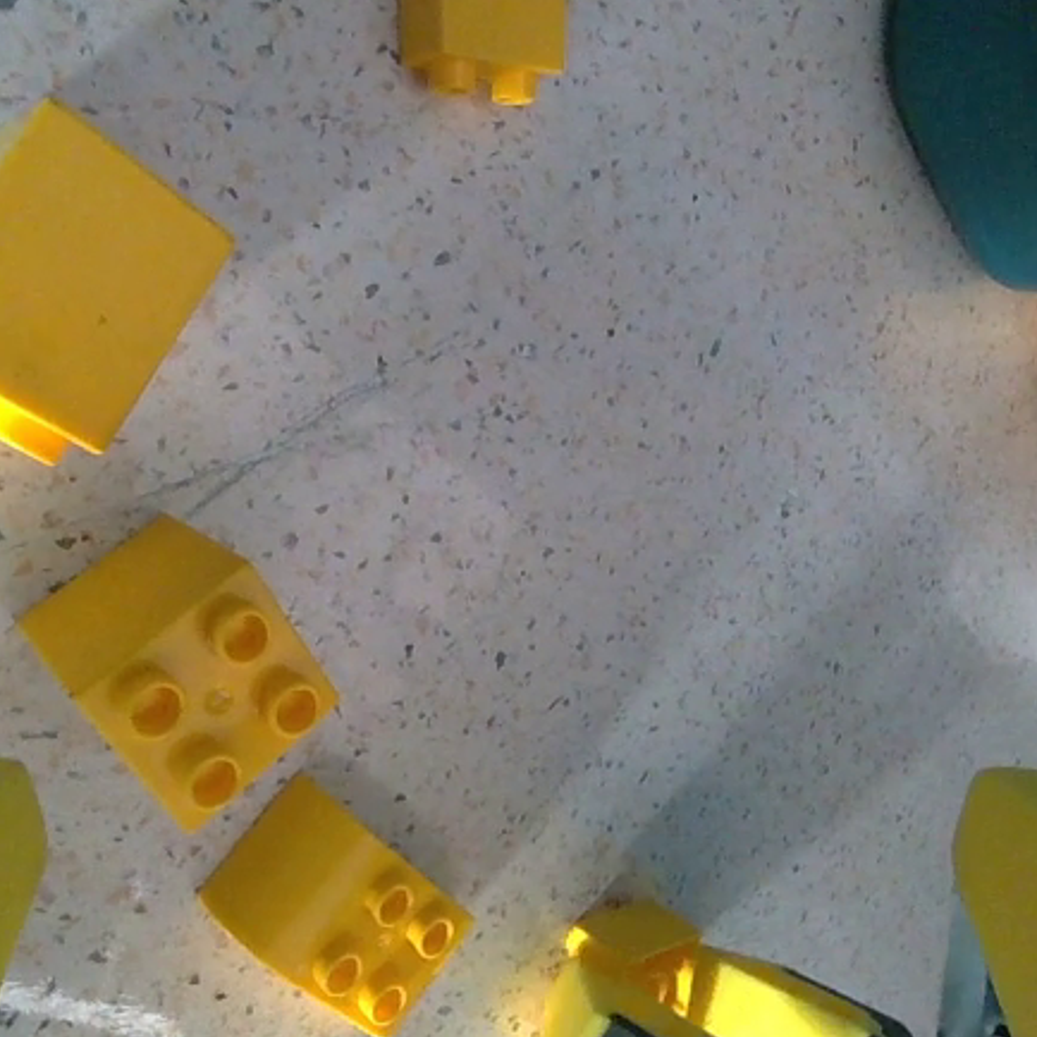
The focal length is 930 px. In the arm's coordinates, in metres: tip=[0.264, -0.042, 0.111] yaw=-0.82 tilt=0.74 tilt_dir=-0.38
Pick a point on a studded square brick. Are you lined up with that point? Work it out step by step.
Studded square brick: at (178, 667)
Where the gripper would land if it went straight down: (242, 644)
Error right in the picture ≈ -0.009 m
Error up in the picture ≈ -0.002 m
Picture right, in the arm's axes = (cos(yaw), sin(yaw)) = (cos(-0.82), sin(-0.82)) = (0.682, -0.731)
Picture up, in the arm's axes = (-sin(yaw), cos(yaw)) = (0.731, 0.682)
Move = error right × picture right + error up × picture up = -0.009 × (0.682, -0.731) + (-0.002) × (0.731, 0.682) = (-0.008, 0.005) m
New position = tip + move = (0.264, -0.042) + (-0.008, 0.005) = (0.256, -0.037) m
Length of the move = √((-0.008)² + 0.005²) = 0.009 m
Lined up (within 0.02 m)? 0.009 < 0.02, so yes
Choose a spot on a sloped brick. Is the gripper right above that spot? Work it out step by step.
Sloped brick: at (338, 901)
Where the gripper would land if it went straight down: (242, 644)
Error right in the picture ≈ 0.027 m
Error up in the picture ≈ -0.068 m
Picture right, in the arm's axes = (cos(yaw), sin(yaw)) = (cos(-0.82), sin(-0.82)) = (0.682, -0.731)
Picture up, in the arm's axes = (-sin(yaw), cos(yaw)) = (0.731, 0.682)
Move = error right × picture right + error up × picture up = 0.027 × (0.682, -0.731) + (-0.068) × (0.731, 0.682) = (-0.031, -0.066) m
New position = tip + move = (0.264, -0.042) + (-0.031, -0.066) = (0.233, -0.108) m
Length of the move = √((-0.031)² + (-0.066)²) = 0.073 m
Lined up (within 0.02 m)? 0.073 ≥ 0.02, so no
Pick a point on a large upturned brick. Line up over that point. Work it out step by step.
Large upturned brick: at (51, 280)
Where the gripper would land if it went straight down: (242, 644)
Error right in the picture ≈ -0.021 m
Error up in the picture ≈ 0.054 m
Picture right, in the arm's axes = (cos(yaw), sin(yaw)) = (cos(-0.82), sin(-0.82)) = (0.682, -0.731)
Picture up, in the arm's axes = (-sin(yaw), cos(yaw)) = (0.731, 0.682)
Move = error right × picture right + error up × picture up = -0.021 × (0.682, -0.731) + 0.054 × (0.731, 0.682) = (0.025, 0.052) m
New position = tip + move = (0.264, -0.042) + (0.025, 0.052) = (0.289, 0.010) m
Length of the move = √(0.025² + 0.052²) = 0.058 m
Lined up to begin with (within 0.02 m)? 0.058 ≥ 0.02, so no
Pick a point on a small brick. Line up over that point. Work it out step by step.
Small brick: at (481, 17)
Where the gripper would land if it went straight down: (242, 644)
Error right in the picture ≈ 0.065 m
Error up in the picture ≈ 0.105 m
Picture right, in the arm's axes = (cos(yaw), sin(yaw)) = (cos(-0.82), sin(-0.82)) = (0.682, -0.731)
Picture up, in the arm's axes = (-sin(yaw), cos(yaw)) = (0.731, 0.682)
Move = error right × picture right + error up × picture up = 0.065 × (0.682, -0.731) + 0.105 × (0.731, 0.682) = (0.121, 0.024) m
New position = tip + move = (0.264, -0.042) + (0.121, 0.024) = (0.385, -0.018) m
Length of the move = √(0.121² + 0.024²) = 0.123 m
Lined up to begin with (within 0.02 m)? 0.123 ≥ 0.02, so no
